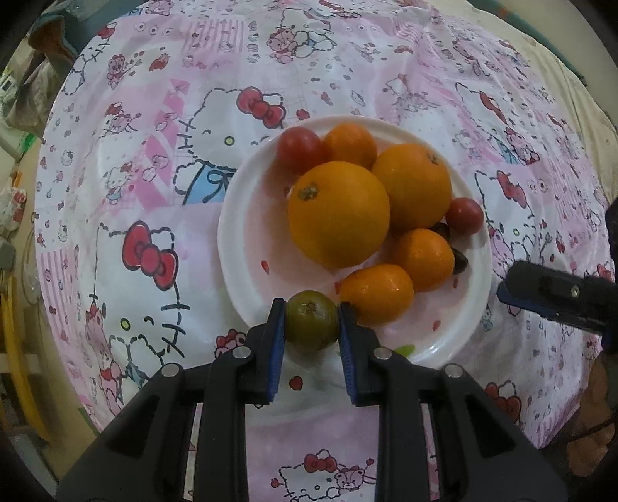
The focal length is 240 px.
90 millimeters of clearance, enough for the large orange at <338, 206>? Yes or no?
Yes.

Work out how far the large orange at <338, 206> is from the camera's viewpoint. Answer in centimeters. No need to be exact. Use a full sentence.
Seen from the camera, the large orange at <338, 206> lies at a depth of 12 centimeters.

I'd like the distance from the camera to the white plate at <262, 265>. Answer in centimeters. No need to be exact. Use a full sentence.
In camera coordinates, the white plate at <262, 265> has a depth of 15 centimeters.

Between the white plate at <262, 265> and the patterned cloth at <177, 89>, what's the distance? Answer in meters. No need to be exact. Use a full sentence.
The vector from the white plate at <262, 265> to the patterned cloth at <177, 89> has a length of 0.21 meters.

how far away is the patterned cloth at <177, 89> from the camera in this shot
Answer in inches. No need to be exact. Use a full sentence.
From the lens, the patterned cloth at <177, 89> is about 7 inches away.

